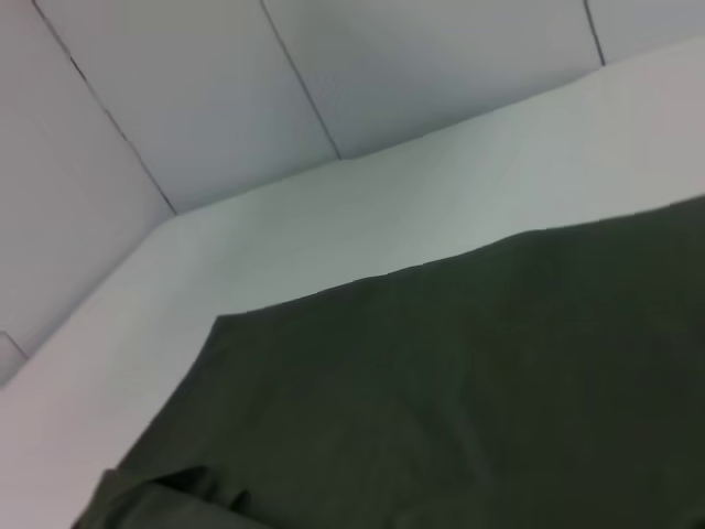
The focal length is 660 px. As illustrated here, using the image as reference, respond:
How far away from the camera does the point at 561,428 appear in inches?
15.41

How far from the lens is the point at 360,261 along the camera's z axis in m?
0.700

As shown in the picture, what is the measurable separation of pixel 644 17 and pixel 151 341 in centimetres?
68.0

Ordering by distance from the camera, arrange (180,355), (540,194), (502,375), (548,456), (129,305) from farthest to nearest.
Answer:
(129,305) > (180,355) > (540,194) > (502,375) > (548,456)

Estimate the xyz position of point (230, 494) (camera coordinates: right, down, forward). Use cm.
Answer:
(-9.4, 16.6, 49.1)

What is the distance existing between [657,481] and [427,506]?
0.127 meters

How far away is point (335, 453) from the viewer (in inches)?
18.50

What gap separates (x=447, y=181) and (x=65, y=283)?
2.098ft

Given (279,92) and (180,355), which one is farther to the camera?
(279,92)

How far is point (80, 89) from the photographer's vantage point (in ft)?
3.658

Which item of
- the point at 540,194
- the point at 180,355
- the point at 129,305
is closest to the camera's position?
the point at 540,194

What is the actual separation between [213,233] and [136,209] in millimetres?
234

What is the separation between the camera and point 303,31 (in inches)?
35.93

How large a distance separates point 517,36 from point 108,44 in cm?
63.4

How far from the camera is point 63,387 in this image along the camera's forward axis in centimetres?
81.3

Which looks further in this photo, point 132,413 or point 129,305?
point 129,305

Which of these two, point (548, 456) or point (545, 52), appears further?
point (545, 52)

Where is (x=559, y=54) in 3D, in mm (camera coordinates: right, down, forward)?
(241, -256, 812)

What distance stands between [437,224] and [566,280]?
0.668ft

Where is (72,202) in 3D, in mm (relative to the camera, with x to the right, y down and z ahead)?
(-459, -103, 1077)

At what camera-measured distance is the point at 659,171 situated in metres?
0.570

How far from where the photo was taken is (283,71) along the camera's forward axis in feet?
3.155

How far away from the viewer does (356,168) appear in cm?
95.2
